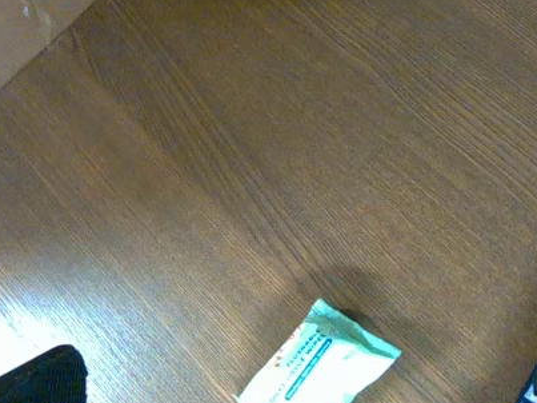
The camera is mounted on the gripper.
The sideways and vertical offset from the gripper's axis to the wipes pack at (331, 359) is 0.1in right and 5.5in down.
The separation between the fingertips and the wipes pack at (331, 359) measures 8.0in.
